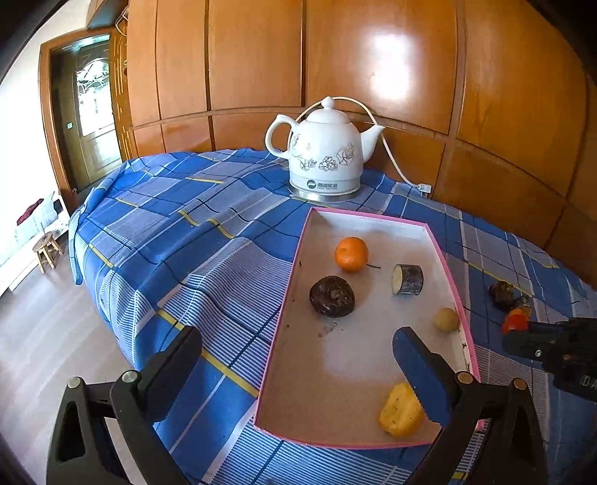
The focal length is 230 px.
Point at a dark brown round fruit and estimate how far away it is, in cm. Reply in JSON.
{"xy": [330, 295], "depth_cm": 21.9}
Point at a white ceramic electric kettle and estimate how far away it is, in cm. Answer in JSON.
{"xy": [326, 154], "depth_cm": 36.7}
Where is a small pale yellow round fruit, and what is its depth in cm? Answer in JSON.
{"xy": [446, 320], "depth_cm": 19.6}
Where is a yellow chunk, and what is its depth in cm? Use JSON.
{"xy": [401, 416], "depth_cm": 12.8}
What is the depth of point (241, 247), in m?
0.297
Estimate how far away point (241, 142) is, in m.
0.687
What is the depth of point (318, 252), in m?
0.301
